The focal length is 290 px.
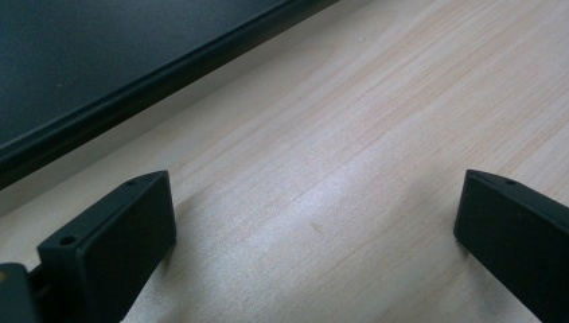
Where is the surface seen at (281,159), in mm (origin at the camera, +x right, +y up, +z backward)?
(-1, 1, -124)

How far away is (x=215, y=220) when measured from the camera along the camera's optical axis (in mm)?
111

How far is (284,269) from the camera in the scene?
0.347 feet

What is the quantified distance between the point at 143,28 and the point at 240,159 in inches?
3.66

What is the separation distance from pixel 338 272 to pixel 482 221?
4.9 centimetres

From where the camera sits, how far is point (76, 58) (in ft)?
0.47

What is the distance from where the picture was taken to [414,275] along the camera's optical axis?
0.10m

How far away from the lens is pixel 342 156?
0.12m

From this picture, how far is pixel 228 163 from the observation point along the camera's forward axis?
123 millimetres

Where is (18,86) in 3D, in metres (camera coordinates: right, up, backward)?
(-0.124, 0.035, -0.135)

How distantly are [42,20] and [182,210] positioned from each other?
0.14 meters

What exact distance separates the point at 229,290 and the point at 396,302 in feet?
0.19

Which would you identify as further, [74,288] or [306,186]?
[306,186]

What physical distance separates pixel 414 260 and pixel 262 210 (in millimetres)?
59

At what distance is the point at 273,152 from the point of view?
12.5 centimetres

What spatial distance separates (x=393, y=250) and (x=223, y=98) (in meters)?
0.10

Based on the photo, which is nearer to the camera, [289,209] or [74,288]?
[74,288]

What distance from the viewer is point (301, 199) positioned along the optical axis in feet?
0.38

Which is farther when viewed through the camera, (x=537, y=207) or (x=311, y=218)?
(x=311, y=218)

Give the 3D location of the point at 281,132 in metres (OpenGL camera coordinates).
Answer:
(-0.001, 0.013, -0.129)

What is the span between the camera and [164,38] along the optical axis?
0.490 feet
